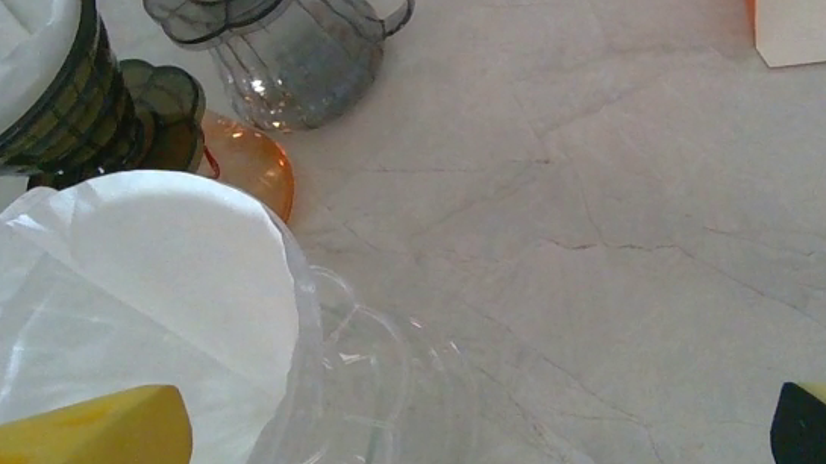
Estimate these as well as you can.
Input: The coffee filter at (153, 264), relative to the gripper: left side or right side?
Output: left
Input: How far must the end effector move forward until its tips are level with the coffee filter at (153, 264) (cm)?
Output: 6.7
